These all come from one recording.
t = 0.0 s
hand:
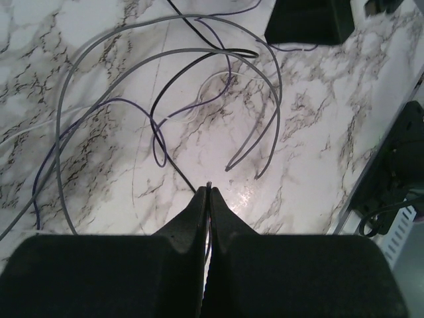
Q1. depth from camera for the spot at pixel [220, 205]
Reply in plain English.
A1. In this image, the depth of the spot at pixel [220, 205] is roughly 11.3 centimetres.

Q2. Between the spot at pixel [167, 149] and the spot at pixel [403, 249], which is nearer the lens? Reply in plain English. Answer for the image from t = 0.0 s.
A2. From the camera's viewpoint, the closer of the spot at pixel [403, 249] and the spot at pixel [167, 149] is the spot at pixel [167, 149].

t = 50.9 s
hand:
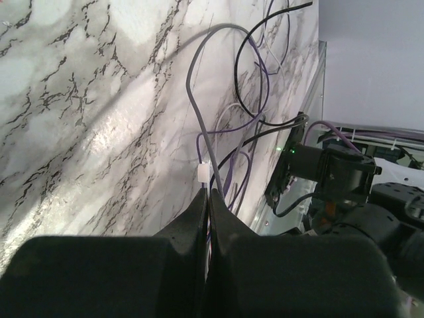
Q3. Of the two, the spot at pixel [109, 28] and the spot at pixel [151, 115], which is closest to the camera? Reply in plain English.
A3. Between the spot at pixel [151, 115] and the spot at pixel [109, 28], the nearer to the camera turns out to be the spot at pixel [109, 28].

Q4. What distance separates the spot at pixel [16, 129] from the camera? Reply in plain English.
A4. Relative to the camera, the spot at pixel [16, 129] sits at a depth of 11.1 centimetres.

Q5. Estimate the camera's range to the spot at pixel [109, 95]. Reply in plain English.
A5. The distance from the camera to the spot at pixel [109, 95] is 14.6 centimetres.

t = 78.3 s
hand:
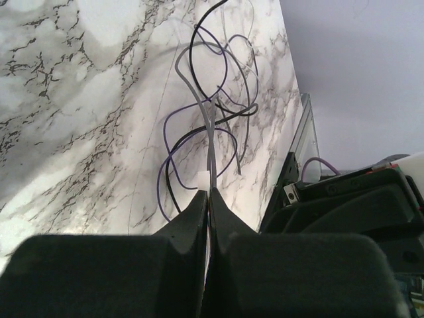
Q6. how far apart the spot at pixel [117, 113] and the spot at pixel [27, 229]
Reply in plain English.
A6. The segment joining the spot at pixel [117, 113] and the spot at pixel [27, 229] has a length of 9.6 centimetres.

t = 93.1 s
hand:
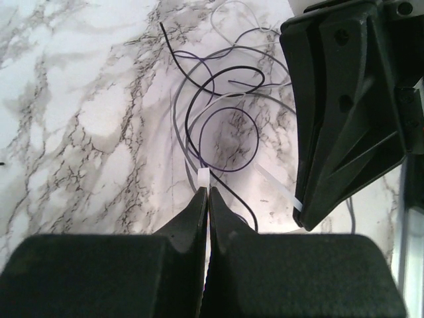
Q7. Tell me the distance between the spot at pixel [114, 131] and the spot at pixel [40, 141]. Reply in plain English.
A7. The distance of the spot at pixel [114, 131] from the spot at pixel [40, 141] is about 6.7 centimetres.

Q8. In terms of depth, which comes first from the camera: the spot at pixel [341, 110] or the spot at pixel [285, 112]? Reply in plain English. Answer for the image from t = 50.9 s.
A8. In the depth comparison of the spot at pixel [341, 110] and the spot at pixel [285, 112], the closer one is the spot at pixel [285, 112].

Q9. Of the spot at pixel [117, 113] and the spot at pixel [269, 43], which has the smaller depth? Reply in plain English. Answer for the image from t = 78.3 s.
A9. Measured from the camera, the closer of the spot at pixel [117, 113] and the spot at pixel [269, 43] is the spot at pixel [117, 113].

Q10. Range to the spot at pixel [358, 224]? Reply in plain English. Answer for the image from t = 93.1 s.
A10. Measured from the camera, the spot at pixel [358, 224] is 27.9 centimetres away.

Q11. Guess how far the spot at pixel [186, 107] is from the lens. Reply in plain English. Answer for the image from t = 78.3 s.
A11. The spot at pixel [186, 107] lies at roughly 26.2 centimetres from the camera.

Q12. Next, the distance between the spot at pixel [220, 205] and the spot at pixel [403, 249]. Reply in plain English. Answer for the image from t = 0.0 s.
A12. The Euclidean distance from the spot at pixel [220, 205] to the spot at pixel [403, 249] measures 39.2 centimetres.

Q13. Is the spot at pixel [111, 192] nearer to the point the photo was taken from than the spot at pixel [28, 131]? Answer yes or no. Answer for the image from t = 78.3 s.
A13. No

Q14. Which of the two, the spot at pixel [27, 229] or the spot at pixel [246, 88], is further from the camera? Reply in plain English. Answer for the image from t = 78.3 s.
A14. Between the spot at pixel [27, 229] and the spot at pixel [246, 88], the one lying at greater depth is the spot at pixel [246, 88].

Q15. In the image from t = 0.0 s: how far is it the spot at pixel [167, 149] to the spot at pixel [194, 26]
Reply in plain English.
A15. In the real scene, the spot at pixel [167, 149] and the spot at pixel [194, 26] are separated by 13.2 centimetres, point to point.

